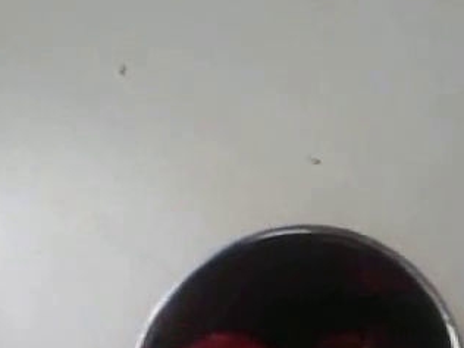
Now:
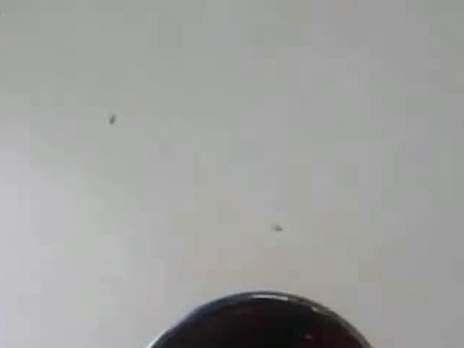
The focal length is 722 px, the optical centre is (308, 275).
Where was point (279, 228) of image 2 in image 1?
[316, 161]
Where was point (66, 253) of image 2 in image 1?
[90, 220]
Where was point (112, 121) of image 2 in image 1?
[122, 71]
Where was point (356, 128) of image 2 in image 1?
[390, 34]
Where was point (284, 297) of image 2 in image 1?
[310, 225]
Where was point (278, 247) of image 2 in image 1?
[316, 182]
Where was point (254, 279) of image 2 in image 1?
[294, 221]
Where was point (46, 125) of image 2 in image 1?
[54, 86]
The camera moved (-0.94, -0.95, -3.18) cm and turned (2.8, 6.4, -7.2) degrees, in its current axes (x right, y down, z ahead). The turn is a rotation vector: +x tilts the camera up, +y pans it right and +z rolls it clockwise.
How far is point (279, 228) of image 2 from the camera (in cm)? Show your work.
Match in image 1: (316, 161)
Lens distortion: small
Without the rotation = (316, 161) rotated by (-2.8, -6.4, 7.2) degrees = (248, 193)
Shift in y = 193 - 228 = -35 px
Pixels from centre = 193 - 275 = -82 px
Depth = (focal length × move down - pixels from centre × move ahead) / shift = (722 × (-0.95) - (-82) × (-3.18)) / (-35) = (-685.9 - 260.76) / (-35) = -946.66 / (-35) = 27.0 cm
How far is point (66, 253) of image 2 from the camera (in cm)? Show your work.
Match in image 1: (90, 220)
Lens distortion: small
Without the rotation = (90, 220) rotated by (-2.8, -6.4, 7.2) degrees = (7, 221)
Shift in x = 7 - 66 = -59 px
Pixels from centre = 7 - 308 = -301 px
Depth = (focal length × move right - pixels from centre × move ahead) / shift = (722 × (-0.94) - (-301) × (-3.18)) / (-59) = (-678.68 - 957.18) / (-59) = -1635.86 / (-59) = 27.7 cm
